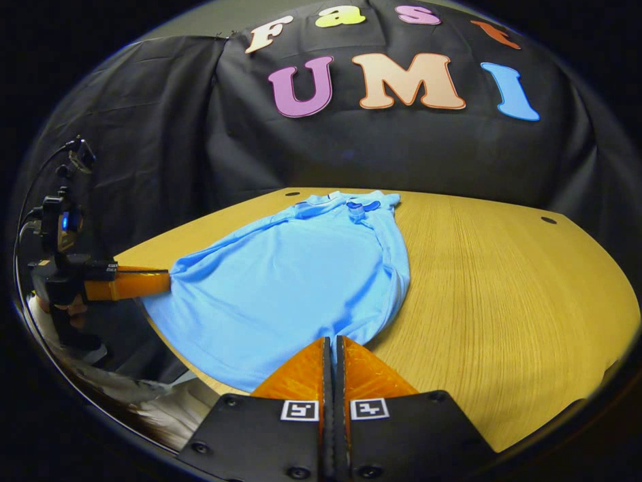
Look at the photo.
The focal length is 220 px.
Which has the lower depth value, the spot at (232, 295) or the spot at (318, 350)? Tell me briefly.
Pretty sure it's the spot at (318, 350).
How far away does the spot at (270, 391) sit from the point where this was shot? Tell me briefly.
Close to 7.5 cm.
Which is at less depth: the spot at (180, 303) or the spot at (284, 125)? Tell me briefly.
That would be the spot at (180, 303).
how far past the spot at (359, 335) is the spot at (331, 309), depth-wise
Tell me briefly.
Looks like 4.5 cm.
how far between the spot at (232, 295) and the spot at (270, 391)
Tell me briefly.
Just about 18.2 cm.
